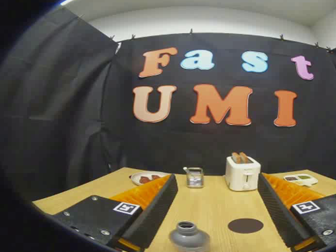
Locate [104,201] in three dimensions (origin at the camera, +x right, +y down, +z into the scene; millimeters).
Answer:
(-45, 53, 85)

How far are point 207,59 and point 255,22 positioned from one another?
2.660 ft

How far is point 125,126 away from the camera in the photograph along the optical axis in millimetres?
1138

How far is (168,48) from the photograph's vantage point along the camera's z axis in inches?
41.65

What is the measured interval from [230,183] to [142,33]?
1.571 meters

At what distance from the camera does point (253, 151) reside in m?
0.848

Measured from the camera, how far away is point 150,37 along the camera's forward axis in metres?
1.116

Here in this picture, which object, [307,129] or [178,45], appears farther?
[178,45]

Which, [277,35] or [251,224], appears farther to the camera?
[277,35]

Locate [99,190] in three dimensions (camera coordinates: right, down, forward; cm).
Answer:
(-33.2, 32.4, 61.6)

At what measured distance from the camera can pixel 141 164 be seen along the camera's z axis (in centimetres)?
108.7

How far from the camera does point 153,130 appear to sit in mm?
1058

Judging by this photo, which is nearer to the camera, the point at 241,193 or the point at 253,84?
the point at 241,193

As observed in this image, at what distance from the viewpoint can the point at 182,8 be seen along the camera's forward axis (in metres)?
1.216

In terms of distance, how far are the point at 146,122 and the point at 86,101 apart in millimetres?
514

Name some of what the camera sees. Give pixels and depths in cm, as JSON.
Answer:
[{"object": "toaster", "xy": [242, 172], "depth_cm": 57.8}, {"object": "grey bottle", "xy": [189, 239], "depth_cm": 27.1}, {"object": "cup", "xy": [194, 177], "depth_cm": 69.6}, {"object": "wooden tabletop", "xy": [209, 205], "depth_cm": 52.1}, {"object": "dark round coaster", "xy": [245, 225], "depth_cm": 34.1}]

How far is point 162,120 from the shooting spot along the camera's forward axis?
3.412ft

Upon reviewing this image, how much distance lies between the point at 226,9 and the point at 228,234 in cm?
192.3
